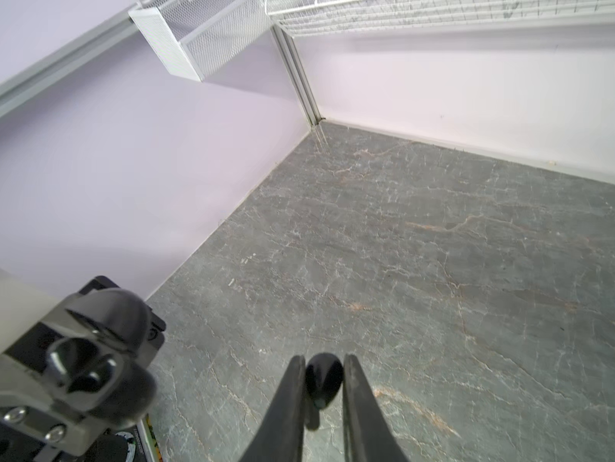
[request] the depth at pixel x=54, y=379?
a) 5.6 centimetres
b) 21.3 centimetres
c) 2.9 centimetres
d) 10.9 centimetres
[reply] d
[request] Estimate depth: the black earbud at x=323, y=384.
a) 5.7 centimetres
b) 3.7 centimetres
c) 9.0 centimetres
[reply] c
[request] In this picture, how far from the camera is pixel x=555, y=78?
a) 34.7 centimetres
b) 55.9 centimetres
[reply] a
[request] Camera distance of pixel x=501, y=98?
a) 68.5 centimetres
b) 41.4 centimetres
c) 113.3 centimetres
[reply] b
[request] Where along the depth axis is pixel x=377, y=263, counting from the camera?
a) 44.0 centimetres
b) 21.1 centimetres
[reply] a
[request] Do you think pixel x=399, y=233 or pixel x=451, y=286 is closer to the camera?
a) pixel x=451, y=286
b) pixel x=399, y=233
[reply] a
[request] Tell me if pixel x=250, y=138 is beyond 100 centimetres from the camera.
a) No
b) Yes
[reply] a
[request] Let me check the distance from pixel x=501, y=98 to the black earbud at x=323, y=384.
a) 28.9 centimetres
b) 52.8 centimetres
c) 15.9 centimetres
d) 8.7 centimetres
[reply] b
